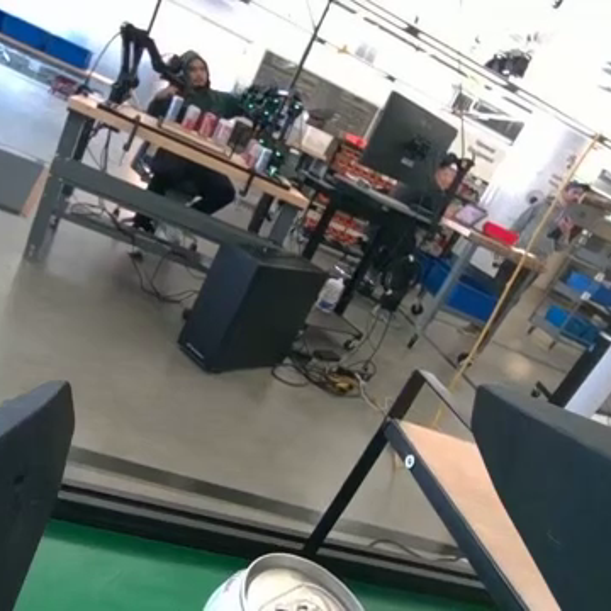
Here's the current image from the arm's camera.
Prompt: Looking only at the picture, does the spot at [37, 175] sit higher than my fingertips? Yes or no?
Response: yes

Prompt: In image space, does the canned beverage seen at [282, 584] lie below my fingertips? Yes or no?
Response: yes

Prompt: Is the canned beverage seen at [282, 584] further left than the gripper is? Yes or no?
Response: no

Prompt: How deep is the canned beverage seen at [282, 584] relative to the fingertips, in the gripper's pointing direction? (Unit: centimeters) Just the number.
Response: 18.1

